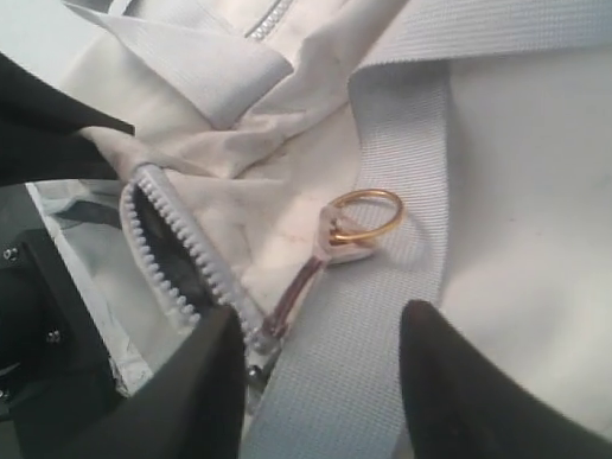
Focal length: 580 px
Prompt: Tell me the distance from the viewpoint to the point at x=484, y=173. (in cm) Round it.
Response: 20

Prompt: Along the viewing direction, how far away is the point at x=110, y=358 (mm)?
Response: 410

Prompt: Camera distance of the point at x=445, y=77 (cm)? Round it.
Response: 20

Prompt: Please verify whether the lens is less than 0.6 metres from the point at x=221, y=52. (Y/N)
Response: Y

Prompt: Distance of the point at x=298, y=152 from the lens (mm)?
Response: 237

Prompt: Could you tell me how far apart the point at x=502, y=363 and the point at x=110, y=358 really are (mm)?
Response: 306

